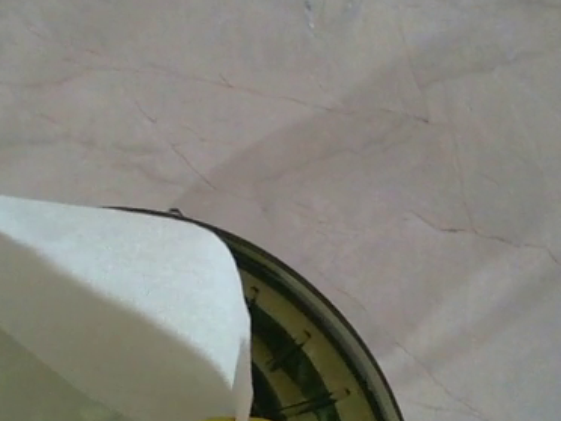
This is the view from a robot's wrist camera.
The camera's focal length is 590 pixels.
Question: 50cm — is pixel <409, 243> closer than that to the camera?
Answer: yes

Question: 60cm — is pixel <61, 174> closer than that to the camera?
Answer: yes

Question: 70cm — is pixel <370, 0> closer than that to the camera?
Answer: yes

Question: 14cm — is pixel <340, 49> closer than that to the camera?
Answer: no

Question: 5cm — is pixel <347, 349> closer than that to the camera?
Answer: no

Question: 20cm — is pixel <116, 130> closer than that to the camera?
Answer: no

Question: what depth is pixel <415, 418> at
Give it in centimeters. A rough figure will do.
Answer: Its depth is about 28cm.

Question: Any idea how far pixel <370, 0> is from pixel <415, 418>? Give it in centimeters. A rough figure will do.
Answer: Just about 20cm.

